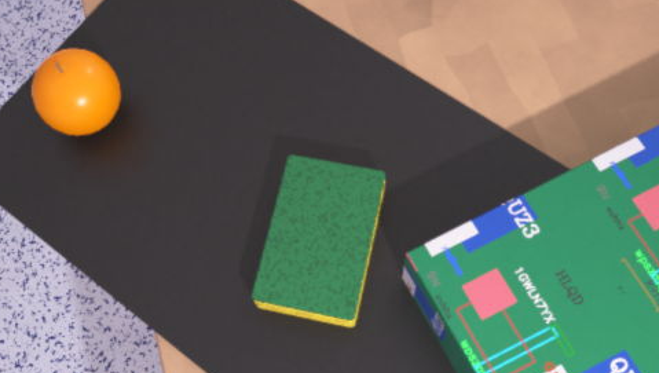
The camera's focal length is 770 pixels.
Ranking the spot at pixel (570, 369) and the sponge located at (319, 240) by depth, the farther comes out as the sponge located at (319, 240).
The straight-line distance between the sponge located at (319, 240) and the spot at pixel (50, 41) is 110 cm.
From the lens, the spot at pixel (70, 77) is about 57 cm away.
